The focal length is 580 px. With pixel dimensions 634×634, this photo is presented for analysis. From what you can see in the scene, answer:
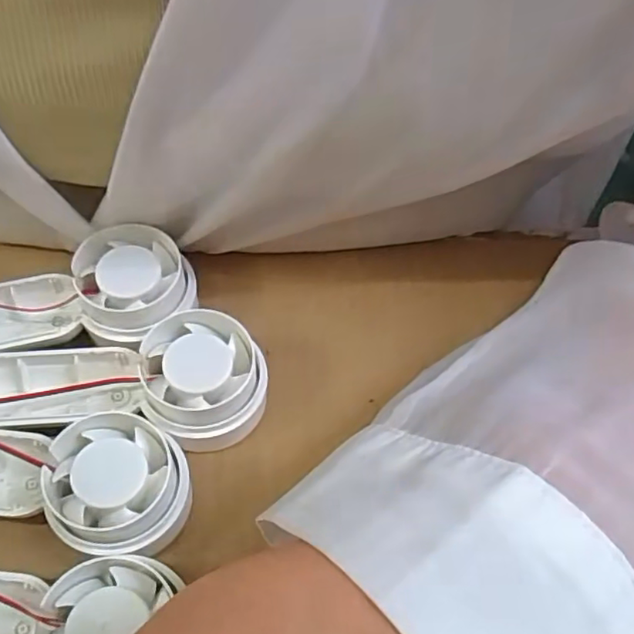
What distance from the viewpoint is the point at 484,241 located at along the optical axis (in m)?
0.28

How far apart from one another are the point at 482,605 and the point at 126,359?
0.15 meters

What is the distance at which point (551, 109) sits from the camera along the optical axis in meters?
0.18

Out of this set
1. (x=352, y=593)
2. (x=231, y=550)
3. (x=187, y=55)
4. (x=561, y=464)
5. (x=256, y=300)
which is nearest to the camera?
(x=352, y=593)

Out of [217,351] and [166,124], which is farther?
[217,351]

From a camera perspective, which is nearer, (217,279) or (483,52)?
(483,52)

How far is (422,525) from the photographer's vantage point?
0.13 meters

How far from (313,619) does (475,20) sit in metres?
0.14

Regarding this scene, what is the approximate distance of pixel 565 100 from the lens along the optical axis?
178 millimetres

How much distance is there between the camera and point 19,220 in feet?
0.86

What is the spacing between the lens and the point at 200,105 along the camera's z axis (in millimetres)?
170

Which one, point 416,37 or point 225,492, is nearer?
point 416,37

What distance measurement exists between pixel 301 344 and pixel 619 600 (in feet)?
0.47

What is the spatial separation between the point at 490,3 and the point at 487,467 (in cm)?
11.0

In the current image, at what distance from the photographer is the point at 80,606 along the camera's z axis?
0.489 ft

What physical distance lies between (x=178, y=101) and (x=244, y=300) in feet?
0.32

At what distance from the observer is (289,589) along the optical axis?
116 mm

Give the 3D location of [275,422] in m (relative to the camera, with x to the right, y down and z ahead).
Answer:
(-0.016, 0.042, 0.217)

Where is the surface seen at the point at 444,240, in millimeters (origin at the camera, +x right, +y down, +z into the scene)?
(56, -30, 278)

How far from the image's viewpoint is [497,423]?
15.7 cm

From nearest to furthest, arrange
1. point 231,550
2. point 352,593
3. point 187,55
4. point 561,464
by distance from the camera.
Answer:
point 352,593 < point 561,464 < point 187,55 < point 231,550

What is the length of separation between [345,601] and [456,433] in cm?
6.2

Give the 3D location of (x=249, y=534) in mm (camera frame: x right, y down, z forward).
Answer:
(-24, 76, 189)
